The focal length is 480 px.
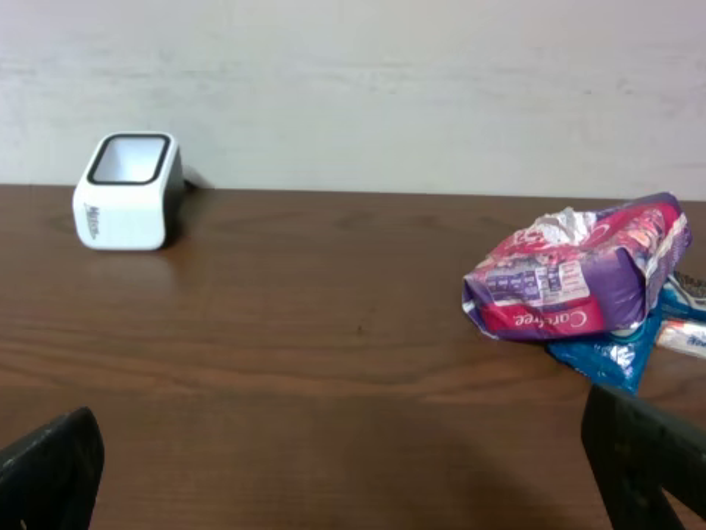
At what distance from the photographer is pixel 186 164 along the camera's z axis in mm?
595

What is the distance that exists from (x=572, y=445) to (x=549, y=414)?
0.02 metres

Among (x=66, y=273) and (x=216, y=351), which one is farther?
(x=66, y=273)

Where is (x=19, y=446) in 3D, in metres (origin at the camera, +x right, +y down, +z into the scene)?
(-0.053, 0.029, 0.072)

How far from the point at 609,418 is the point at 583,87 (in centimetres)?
56.4

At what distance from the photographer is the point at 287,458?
279 millimetres

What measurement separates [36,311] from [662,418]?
0.43 metres

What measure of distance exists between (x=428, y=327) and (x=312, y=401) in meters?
0.12

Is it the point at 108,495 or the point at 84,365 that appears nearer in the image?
the point at 108,495

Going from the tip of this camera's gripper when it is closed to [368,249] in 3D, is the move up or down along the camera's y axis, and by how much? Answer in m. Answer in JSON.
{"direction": "up", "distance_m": 0.050}

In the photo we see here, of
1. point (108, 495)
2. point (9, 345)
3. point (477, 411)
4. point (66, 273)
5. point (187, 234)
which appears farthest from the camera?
point (187, 234)

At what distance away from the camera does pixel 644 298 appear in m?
0.31

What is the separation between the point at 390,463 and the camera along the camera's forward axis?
280 millimetres

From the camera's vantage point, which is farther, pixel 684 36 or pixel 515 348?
pixel 684 36

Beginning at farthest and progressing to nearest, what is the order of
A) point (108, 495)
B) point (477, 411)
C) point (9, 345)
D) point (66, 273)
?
1. point (66, 273)
2. point (9, 345)
3. point (477, 411)
4. point (108, 495)

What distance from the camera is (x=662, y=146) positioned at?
1.950ft

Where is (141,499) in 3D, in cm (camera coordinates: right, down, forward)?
(-11.4, 12.7, 25.1)

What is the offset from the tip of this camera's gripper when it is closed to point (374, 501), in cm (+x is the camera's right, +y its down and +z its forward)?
(1.6, 9.4, 16.5)

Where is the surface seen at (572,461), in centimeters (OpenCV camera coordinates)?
(12.9, 11.6, 28.8)

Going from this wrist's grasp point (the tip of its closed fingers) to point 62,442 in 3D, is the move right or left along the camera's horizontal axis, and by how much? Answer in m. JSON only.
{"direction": "left", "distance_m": 0.045}

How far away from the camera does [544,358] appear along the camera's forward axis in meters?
0.36

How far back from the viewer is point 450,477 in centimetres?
27.4

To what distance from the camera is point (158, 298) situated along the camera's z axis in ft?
1.33

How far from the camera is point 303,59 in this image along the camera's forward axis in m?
0.53

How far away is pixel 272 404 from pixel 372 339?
0.319 feet

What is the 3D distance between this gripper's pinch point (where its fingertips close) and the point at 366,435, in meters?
0.21

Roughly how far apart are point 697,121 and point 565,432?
0.47m
